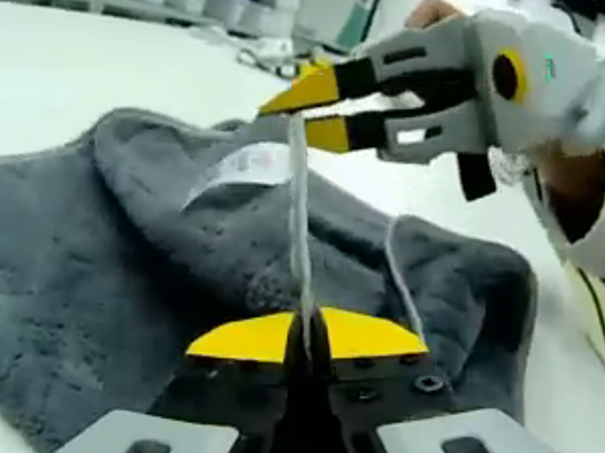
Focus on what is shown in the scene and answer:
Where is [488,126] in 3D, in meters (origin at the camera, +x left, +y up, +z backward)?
(-0.105, 0.052, -0.221)

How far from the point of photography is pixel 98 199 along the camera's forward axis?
235 mm

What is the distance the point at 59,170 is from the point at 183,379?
212 millimetres

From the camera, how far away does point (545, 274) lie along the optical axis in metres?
0.430

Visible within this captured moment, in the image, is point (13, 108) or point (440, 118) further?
point (13, 108)

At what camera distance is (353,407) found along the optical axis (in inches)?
2.91

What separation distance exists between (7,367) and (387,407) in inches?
5.29

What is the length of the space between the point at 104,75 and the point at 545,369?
59.1 cm

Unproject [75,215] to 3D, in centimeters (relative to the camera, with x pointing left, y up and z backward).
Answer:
(12.6, 0.1, -21.8)

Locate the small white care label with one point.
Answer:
[247,170]

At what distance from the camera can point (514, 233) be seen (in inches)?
20.82

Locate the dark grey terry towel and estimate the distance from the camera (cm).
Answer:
(51,263), 18.0 cm

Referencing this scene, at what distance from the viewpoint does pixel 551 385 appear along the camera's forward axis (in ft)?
0.802

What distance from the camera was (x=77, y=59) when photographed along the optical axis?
535 mm

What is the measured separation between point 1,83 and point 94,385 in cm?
36.8

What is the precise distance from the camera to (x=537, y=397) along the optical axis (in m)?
0.230

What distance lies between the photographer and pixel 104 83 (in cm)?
48.0

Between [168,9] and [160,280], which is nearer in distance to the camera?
[160,280]

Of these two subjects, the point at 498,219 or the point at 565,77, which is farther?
the point at 498,219
